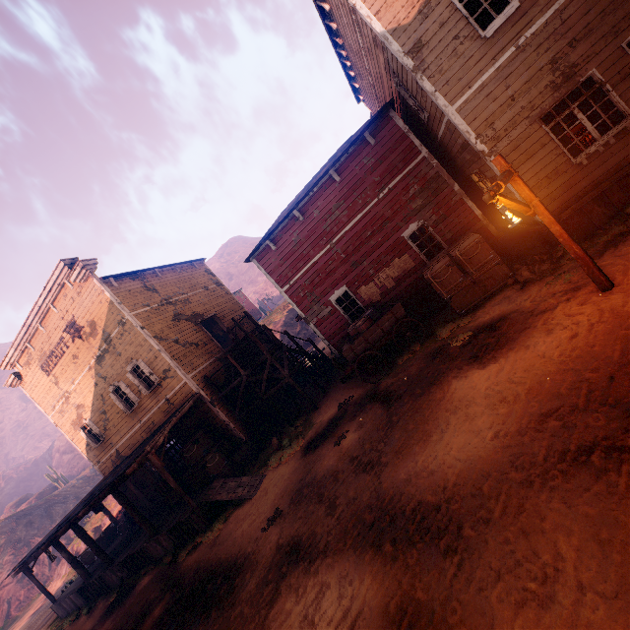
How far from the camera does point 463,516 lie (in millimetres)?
4441

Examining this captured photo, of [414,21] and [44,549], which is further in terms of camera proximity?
[44,549]

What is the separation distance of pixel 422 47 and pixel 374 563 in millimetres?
11481

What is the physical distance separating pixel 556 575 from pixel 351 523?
364 cm

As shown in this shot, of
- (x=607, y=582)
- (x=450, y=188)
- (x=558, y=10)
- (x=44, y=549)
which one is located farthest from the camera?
(x=44, y=549)

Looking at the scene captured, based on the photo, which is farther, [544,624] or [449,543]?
[449,543]

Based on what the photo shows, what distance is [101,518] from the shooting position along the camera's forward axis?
30656 mm

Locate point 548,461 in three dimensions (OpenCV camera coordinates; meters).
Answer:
(3.10, 1.94, 4.17)

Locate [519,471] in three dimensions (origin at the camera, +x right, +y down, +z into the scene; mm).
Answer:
(2837, 2167, 4375)

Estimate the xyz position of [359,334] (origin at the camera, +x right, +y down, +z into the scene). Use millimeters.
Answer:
(1718, 736, 12086)

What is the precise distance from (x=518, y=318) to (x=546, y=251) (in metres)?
3.64

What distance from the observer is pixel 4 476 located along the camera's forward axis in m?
71.6

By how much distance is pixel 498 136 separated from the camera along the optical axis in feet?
27.2

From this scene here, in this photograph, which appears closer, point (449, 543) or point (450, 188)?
point (449, 543)

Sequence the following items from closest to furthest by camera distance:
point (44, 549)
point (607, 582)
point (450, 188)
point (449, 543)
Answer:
point (607, 582)
point (449, 543)
point (450, 188)
point (44, 549)

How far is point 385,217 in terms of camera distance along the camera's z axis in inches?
485

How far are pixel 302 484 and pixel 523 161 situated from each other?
10652 millimetres

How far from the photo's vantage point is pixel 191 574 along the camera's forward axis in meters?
9.52

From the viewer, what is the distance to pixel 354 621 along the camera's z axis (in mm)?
4328

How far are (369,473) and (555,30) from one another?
36.7 ft

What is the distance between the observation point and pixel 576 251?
6.06 metres

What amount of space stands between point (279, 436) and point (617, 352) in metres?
12.0

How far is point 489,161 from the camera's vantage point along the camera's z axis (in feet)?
27.8
